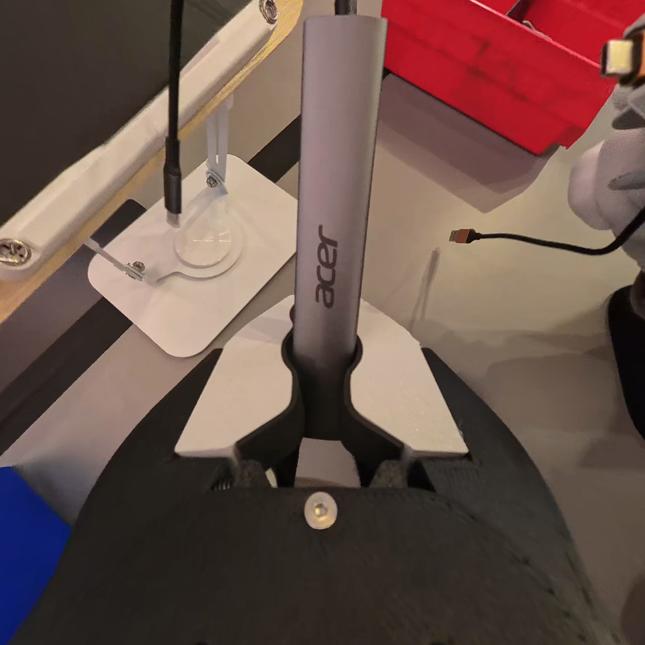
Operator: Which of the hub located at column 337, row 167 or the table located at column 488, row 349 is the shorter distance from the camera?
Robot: the hub
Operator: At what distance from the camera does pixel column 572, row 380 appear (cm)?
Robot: about 29.2 centimeters
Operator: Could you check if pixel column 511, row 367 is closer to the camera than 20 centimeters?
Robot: no
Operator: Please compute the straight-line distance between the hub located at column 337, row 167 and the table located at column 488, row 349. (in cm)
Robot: about 29.5 centimeters
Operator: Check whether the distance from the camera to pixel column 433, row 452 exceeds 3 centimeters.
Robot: yes
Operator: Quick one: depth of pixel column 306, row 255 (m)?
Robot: about 0.081 meters
